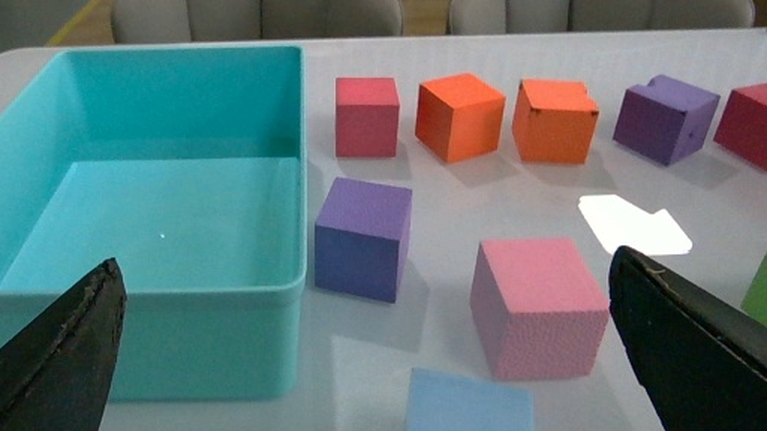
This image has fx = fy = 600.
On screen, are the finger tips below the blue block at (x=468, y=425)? nope
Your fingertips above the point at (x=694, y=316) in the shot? yep
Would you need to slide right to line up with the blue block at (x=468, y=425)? yep
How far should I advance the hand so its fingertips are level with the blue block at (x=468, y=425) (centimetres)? 8.9
